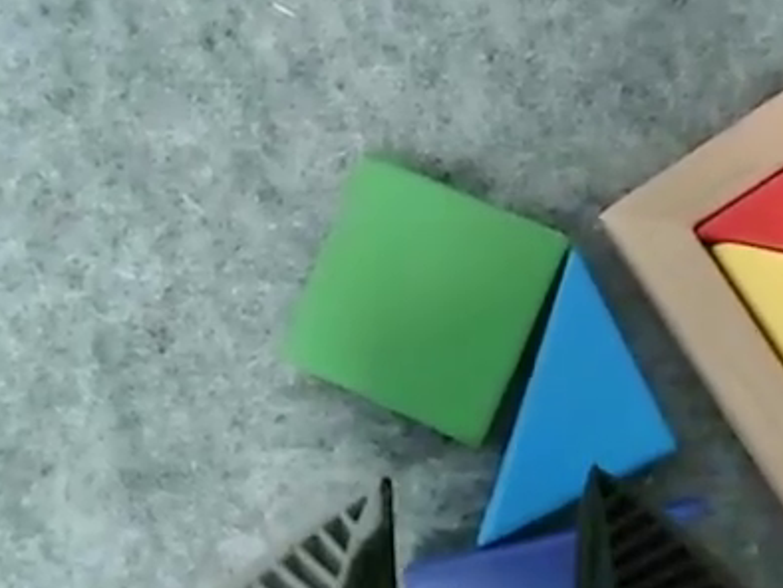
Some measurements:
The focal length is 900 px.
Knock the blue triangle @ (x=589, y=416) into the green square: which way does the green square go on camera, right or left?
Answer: Left.
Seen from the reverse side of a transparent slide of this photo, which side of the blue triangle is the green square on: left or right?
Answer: Right.
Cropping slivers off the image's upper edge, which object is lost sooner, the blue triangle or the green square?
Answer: The green square.
